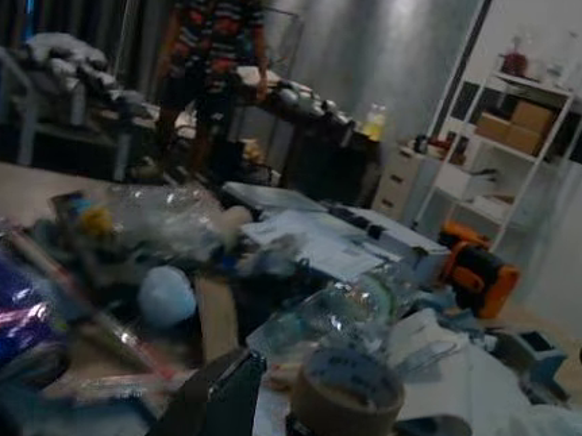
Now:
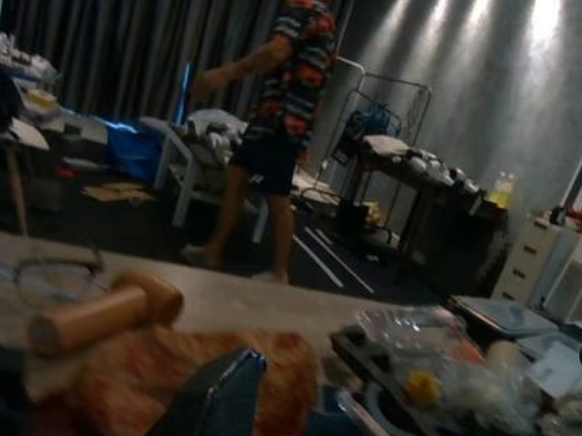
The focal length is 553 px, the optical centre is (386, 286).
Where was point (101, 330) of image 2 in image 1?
out of view
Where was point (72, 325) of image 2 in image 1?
out of view
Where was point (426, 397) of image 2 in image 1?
[100, 229]
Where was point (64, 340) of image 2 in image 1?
out of view
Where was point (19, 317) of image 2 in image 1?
out of view
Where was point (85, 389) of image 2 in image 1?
out of view
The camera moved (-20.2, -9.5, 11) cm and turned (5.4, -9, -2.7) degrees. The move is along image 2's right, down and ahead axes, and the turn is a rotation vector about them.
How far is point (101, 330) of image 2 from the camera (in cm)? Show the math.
In image 1: out of view, so can't triangulate
Estimated depth ≈ 40.7 cm
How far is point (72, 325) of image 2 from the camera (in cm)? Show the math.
In image 1: out of view, so can't triangulate
Estimated depth ≈ 38.1 cm
